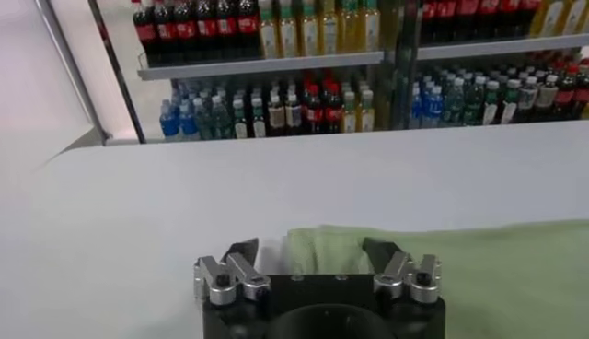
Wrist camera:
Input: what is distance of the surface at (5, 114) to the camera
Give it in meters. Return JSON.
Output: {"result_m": 1.684}
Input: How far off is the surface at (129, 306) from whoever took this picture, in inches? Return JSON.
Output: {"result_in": 7.8}
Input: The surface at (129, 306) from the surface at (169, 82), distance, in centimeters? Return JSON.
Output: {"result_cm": 142.7}
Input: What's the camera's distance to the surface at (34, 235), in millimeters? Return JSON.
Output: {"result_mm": 262}
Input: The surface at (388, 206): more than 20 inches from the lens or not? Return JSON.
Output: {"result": false}
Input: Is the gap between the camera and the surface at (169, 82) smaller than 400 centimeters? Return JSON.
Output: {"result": true}
